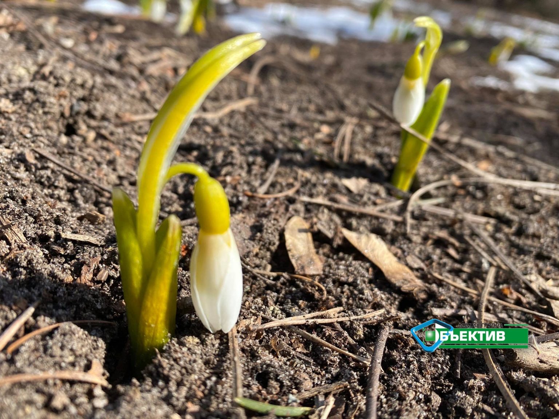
Query: Next: the fallen leaf fragment @ (386,262) or the snowdrop flower @ (214,260), which is closer to the camera? Use a full sentence.
Result: Checking the fallen leaf fragment @ (386,262) against the snowdrop flower @ (214,260), the one with less depth is the snowdrop flower.
Query: Give me the depth of the spot at pixel (76,197). Report lengths in centimetres. Use a full sentence.
Result: From the viewpoint of this photo, the spot at pixel (76,197) is 13.3 cm away.
Query: How far away from the viewer does the upright green leaf @ (179,126) sit, in centimetres? Use a full sentence.
Result: The distance between the camera and the upright green leaf @ (179,126) comes out to 9.2 cm.
Query: I need the actual distance from the upright green leaf @ (179,126) to the fallen leaf fragment @ (386,262), not the on-screen one. Report lengths in centimetres. Use a full sentence.
Result: The real-world distance between the upright green leaf @ (179,126) and the fallen leaf fragment @ (386,262) is approximately 6.4 cm.
